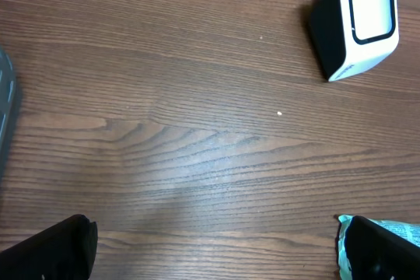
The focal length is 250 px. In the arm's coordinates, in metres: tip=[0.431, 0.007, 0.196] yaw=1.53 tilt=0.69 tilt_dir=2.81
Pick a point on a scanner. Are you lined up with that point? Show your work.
Scanner: at (353, 34)
Going straight down, the gripper lands at: (170, 203)
Error right in the picture ≈ 0.206 m
Error up in the picture ≈ 0.204 m
Picture right, in the arm's axes = (cos(yaw), sin(yaw)) = (cos(1.53), sin(1.53)) = (0.041, 0.999)
Picture up, in the arm's axes = (-sin(yaw), cos(yaw)) = (-0.999, 0.041)
Move = error right × picture right + error up × picture up = 0.206 × (0.041, 0.999) + 0.204 × (-0.999, 0.041) = (-0.195, 0.214) m
New position = tip + move = (0.431, 0.007) + (-0.195, 0.214) = (0.236, 0.221) m
Length of the move = √((-0.195)² + 0.214²) = 0.290 m
Lined up (within 0.02 m)? 0.290 ≥ 0.02, so no
